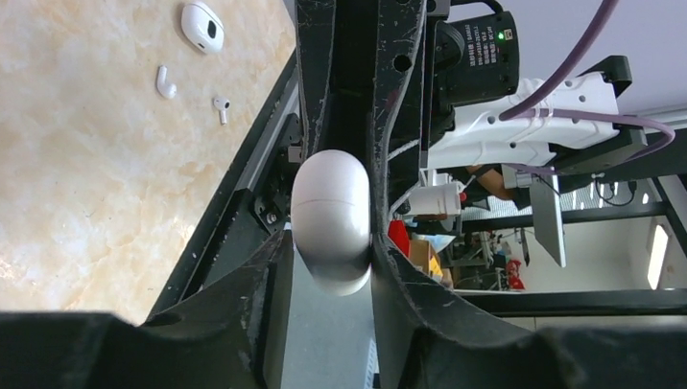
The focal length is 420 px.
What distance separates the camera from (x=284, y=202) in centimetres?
54.8

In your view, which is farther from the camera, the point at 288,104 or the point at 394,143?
the point at 288,104

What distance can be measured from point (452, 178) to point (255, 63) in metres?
1.045

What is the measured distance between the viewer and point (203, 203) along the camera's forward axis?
0.419 meters

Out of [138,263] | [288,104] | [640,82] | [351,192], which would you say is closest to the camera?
[351,192]

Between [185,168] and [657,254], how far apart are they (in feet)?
16.912

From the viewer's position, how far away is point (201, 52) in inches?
17.53

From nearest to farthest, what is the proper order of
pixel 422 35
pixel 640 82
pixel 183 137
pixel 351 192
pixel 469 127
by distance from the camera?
pixel 351 192 < pixel 422 35 < pixel 469 127 < pixel 183 137 < pixel 640 82

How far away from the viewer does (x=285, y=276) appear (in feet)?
0.377

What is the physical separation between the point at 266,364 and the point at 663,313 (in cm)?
496.6

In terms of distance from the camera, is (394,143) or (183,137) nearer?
(394,143)

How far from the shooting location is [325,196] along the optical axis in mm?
122

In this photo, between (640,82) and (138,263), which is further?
(640,82)

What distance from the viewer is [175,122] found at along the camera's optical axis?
15.48 inches

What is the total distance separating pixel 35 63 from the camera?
27.1cm

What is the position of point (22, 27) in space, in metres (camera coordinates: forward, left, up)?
(0.265, 0.215, 0.112)

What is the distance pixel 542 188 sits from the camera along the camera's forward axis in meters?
1.039

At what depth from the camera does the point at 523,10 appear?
658 mm

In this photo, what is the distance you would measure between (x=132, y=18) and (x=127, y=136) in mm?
109

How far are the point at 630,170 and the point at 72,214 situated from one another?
3.399 ft

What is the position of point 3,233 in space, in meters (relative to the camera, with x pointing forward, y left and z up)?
(0.241, 0.207, -0.024)

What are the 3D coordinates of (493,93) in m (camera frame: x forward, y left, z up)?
(0.280, -0.100, 0.068)

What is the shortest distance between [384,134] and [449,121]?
0.604 ft
